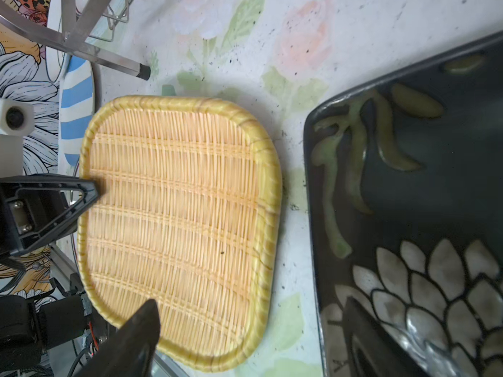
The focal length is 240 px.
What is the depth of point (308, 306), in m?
0.159
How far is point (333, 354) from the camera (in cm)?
12.9
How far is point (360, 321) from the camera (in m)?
0.080
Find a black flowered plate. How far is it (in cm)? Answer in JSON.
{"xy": [471, 187], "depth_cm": 10.2}
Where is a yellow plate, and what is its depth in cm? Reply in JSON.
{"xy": [181, 207], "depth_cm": 20.8}
